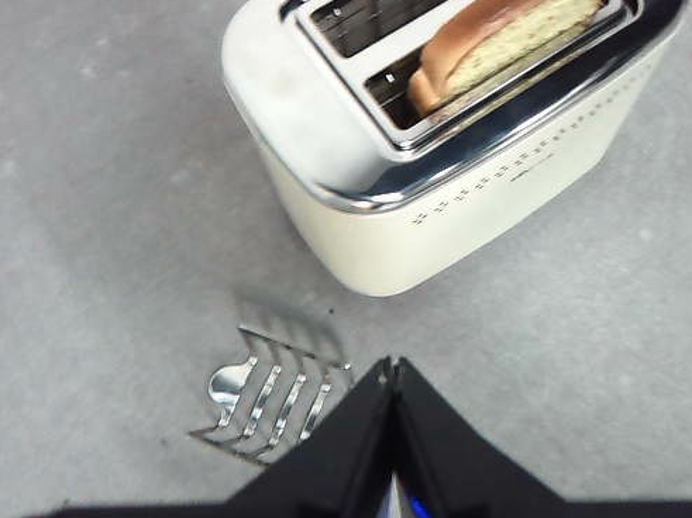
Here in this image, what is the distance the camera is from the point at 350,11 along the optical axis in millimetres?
363

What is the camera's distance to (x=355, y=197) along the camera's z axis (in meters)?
0.31

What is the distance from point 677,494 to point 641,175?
234 millimetres

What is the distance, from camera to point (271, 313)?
0.48 m

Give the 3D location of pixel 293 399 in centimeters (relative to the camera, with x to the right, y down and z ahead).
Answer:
(-3.6, 9.9, 45.6)

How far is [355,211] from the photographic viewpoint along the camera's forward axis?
0.31 meters

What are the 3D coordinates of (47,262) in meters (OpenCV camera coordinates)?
(-0.228, 0.003, 0.511)

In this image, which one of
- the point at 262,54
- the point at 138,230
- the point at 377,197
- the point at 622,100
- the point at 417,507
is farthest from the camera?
the point at 138,230

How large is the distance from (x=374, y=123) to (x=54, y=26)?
40.9 centimetres

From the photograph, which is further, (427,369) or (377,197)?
(427,369)

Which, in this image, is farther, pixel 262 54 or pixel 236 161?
pixel 236 161

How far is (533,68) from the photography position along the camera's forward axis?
1.047 feet

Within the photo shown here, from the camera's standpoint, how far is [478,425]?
1.444ft

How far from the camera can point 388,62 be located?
327 millimetres

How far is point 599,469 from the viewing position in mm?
423

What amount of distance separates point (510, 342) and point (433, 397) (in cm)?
36.3

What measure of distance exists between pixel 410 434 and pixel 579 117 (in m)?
0.29

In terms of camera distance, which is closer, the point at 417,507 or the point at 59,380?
the point at 417,507

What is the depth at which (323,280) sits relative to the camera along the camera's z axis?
1.593 ft

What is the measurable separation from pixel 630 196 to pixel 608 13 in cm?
19.2

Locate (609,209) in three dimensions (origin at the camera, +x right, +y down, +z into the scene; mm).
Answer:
(203, -39, 481)

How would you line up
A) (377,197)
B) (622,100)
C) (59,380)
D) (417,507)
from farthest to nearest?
(59,380) → (622,100) → (377,197) → (417,507)

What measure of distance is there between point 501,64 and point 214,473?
323 mm
